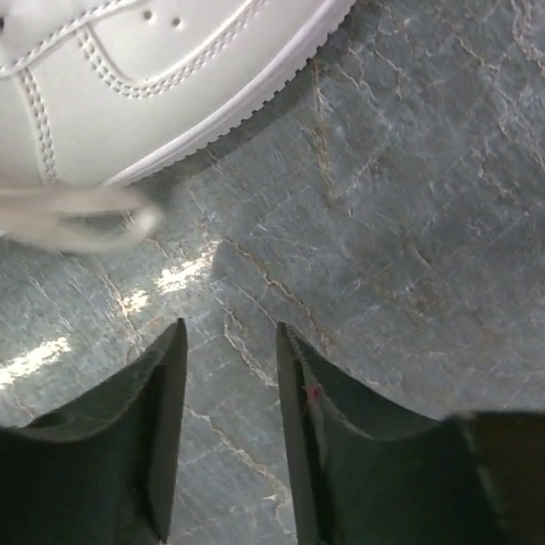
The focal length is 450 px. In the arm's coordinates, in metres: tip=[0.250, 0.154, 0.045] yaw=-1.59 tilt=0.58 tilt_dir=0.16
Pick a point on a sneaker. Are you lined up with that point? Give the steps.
Sneaker: at (24, 110)
Where the gripper would land: (241, 299)
Gap right in the image ≈ -0.046 m
Gap up in the image ≈ 0.070 m
Image right, in the arm's axes = (cos(yaw), sin(yaw)) = (cos(-1.59), sin(-1.59)) = (-0.019, -1.000)
Image up, in the arm's axes = (-sin(yaw), cos(yaw)) = (1.000, -0.019)
Move = gap right × image right + gap up × image up = -0.046 × (-0.019, -1.000) + 0.070 × (1.000, -0.019) = (0.071, 0.045) m
New position = tip + move = (0.250, 0.154) + (0.071, 0.045) = (0.321, 0.199) m
Length of the move = √(0.071² + 0.045²) = 0.084 m
Lined up (within 0.02 m)? 0.084 ≥ 0.02, so no
